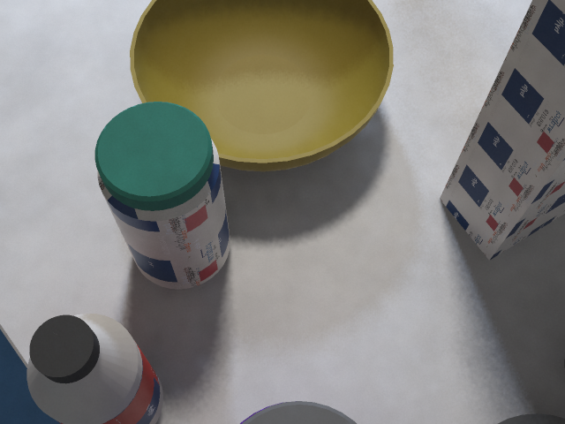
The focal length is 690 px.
farther from camera (the jar near <165, 193> vs point <400, 268>) = point <400, 268>
estimated depth of point <515, 134> = 39.0cm
more distant of the bottle near <92, 373> / point <377, 50> = point <377, 50>
spatial distance the bowl near <267, 72> to the bottle near <92, 373> = 30.2cm
nearer the camera, point <182, 146> or the bowl near <267, 72> = point <182, 146>
point <357, 192> z-depth = 51.2cm
depth to point <479, 141> = 42.5cm
